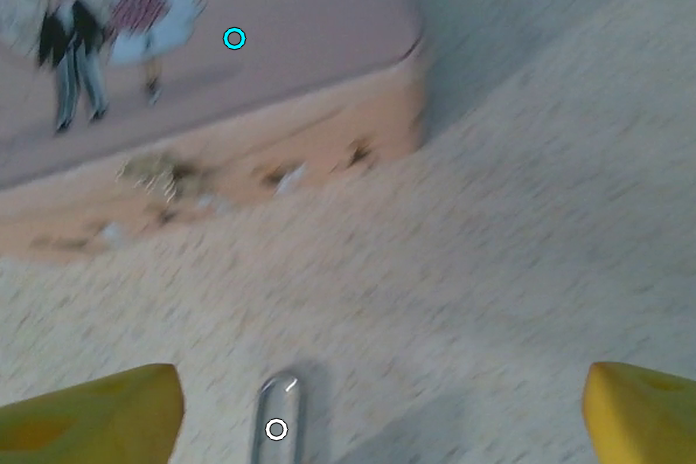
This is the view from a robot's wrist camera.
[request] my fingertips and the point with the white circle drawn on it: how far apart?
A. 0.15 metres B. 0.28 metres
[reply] A. 0.15 metres
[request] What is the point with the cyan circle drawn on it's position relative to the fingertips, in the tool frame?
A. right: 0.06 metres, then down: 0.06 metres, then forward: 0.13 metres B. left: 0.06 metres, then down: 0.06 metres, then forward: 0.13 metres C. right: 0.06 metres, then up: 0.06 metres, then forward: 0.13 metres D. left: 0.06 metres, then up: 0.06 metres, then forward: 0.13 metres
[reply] D. left: 0.06 metres, then up: 0.06 metres, then forward: 0.13 metres
